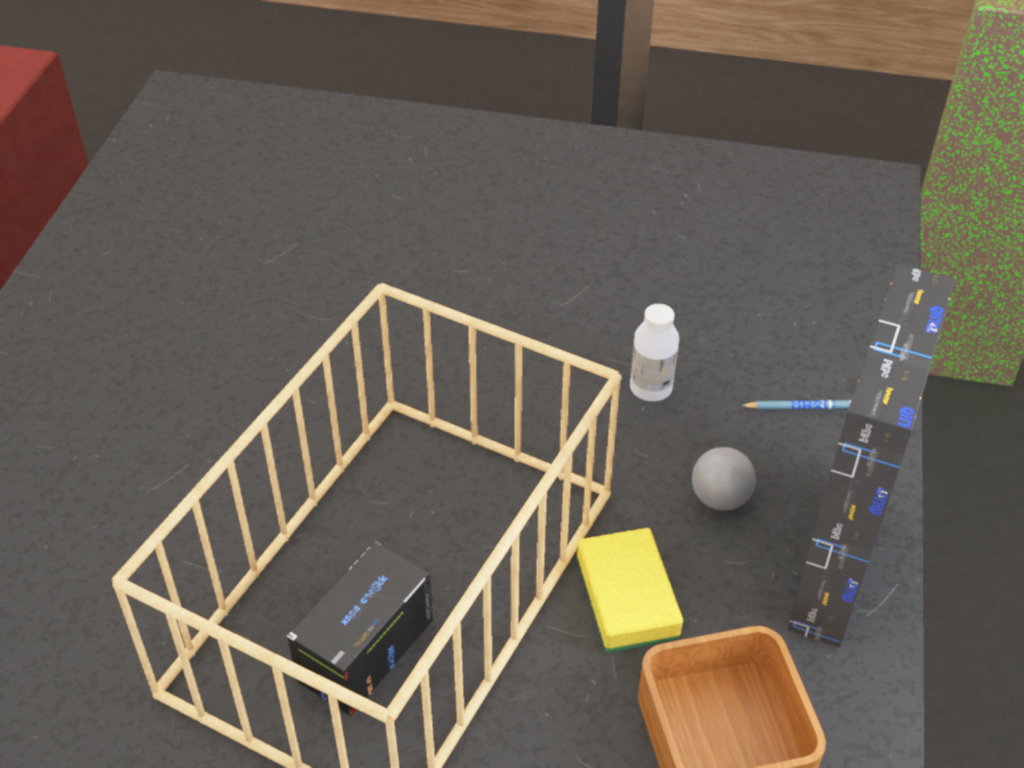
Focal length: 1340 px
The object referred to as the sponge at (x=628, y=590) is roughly 11 centimetres long.
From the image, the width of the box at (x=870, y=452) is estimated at 5 centimetres.
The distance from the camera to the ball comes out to 132 centimetres.
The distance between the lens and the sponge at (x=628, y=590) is 125 centimetres.
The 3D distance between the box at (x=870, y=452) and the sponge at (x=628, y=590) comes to 30 centimetres.
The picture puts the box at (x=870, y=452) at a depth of 106 centimetres.
